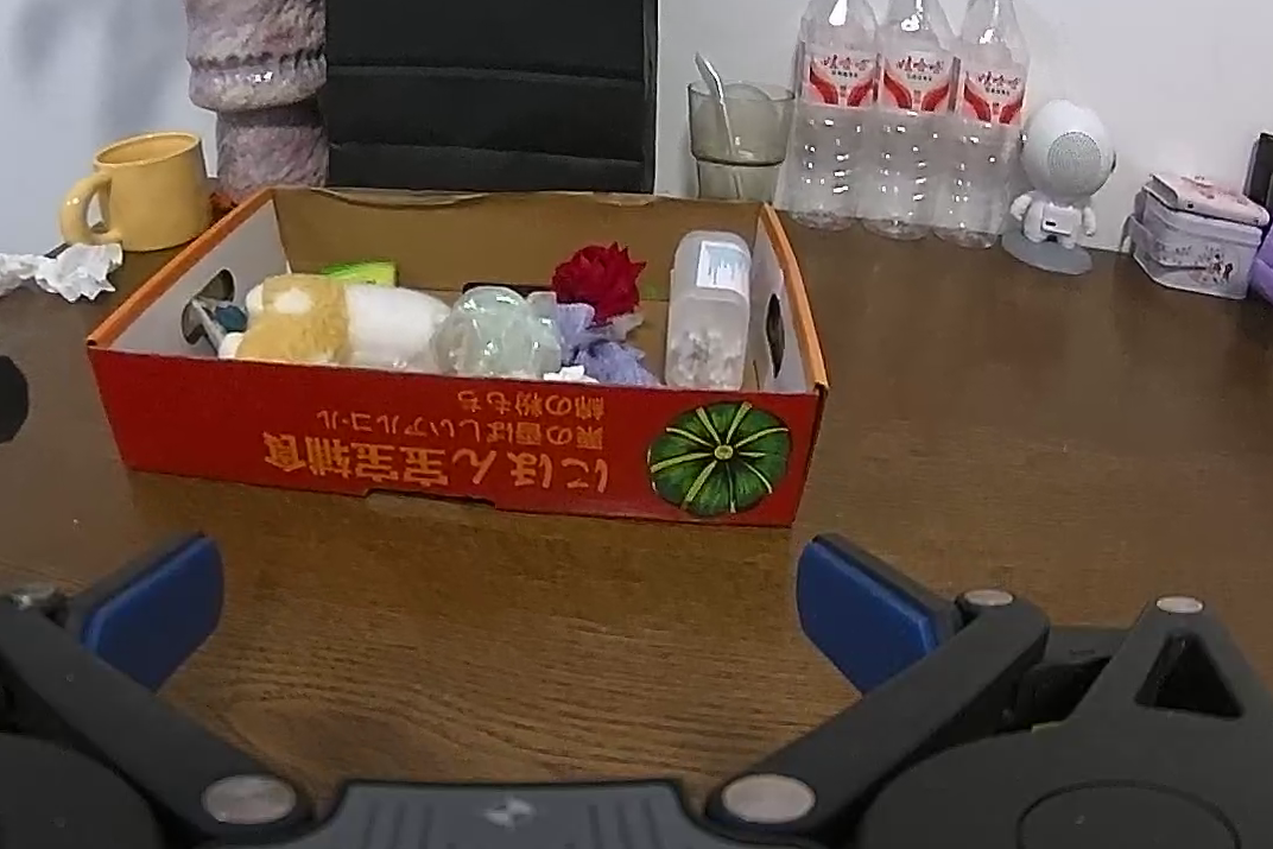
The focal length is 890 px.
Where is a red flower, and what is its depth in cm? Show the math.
Position in the image: (600, 276)
Edge pixels: (566, 261), (639, 300)
Span in the image = sqrt((639 - 566)^2 + (300 - 261)^2) = 83 px
Actual span: about 4.6 cm
Depth = focal length * actual span / span in the image = 890 * 4.6 / 83 = 49.3 cm
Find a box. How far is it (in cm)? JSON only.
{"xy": [559, 448], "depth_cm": 35.9}
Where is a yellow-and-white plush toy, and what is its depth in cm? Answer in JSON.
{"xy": [303, 318], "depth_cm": 43.7}
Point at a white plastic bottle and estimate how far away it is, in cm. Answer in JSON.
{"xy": [916, 35], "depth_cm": 60.6}
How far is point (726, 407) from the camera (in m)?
0.337
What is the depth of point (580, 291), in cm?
49.3
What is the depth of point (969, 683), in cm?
6.9
